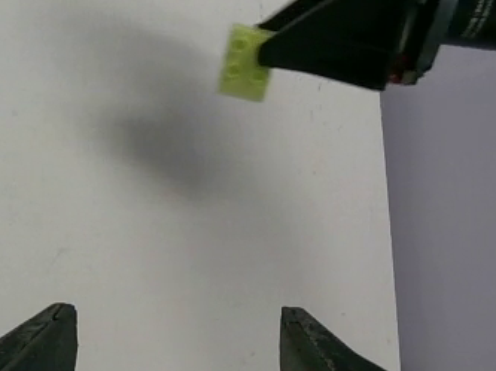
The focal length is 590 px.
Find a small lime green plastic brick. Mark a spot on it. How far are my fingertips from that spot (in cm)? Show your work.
Where the fingertips would meet: at (176, 319), depth ~ 14.9 cm
Small lime green plastic brick: at (243, 79), depth ~ 36.8 cm
Ahead = object depth - fingertip depth = 36.8 - 14.9 = 21.9 cm
Right of the fingertips ~ 3.4 cm
Down from the fingertips ~ -12.6 cm
Straight-line distance = sqrt(ahead**2 + right**2 + down**2) = sqrt(21.9**2 + 3.4**2 + (-12.6)**2) = 25.5 cm
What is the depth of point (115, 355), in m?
0.453
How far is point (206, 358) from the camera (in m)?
0.529
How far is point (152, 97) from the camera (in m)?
0.502
